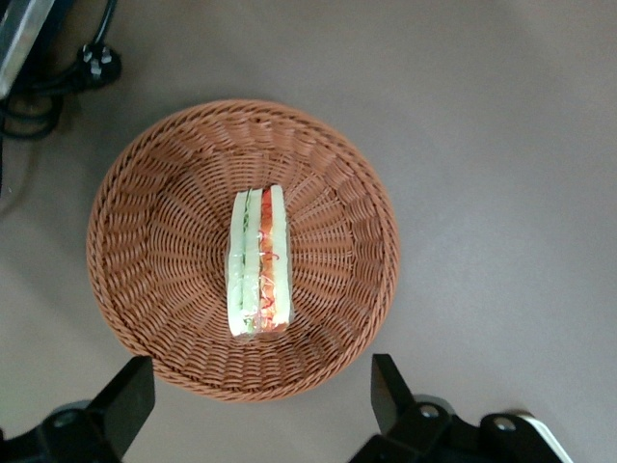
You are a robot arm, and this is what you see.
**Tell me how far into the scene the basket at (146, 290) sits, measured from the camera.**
The distance from the camera to the basket at (146, 290) comes out to 39.1cm.

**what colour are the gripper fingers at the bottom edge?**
black

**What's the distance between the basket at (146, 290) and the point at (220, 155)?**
Between the basket at (146, 290) and the point at (220, 155), the distance is 16.1cm.

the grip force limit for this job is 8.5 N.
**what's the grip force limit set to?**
8.5 N

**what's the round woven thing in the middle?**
it's a wicker basket.

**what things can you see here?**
a basket, a wrapped sandwich, a black cable with a plug, and gripper fingers

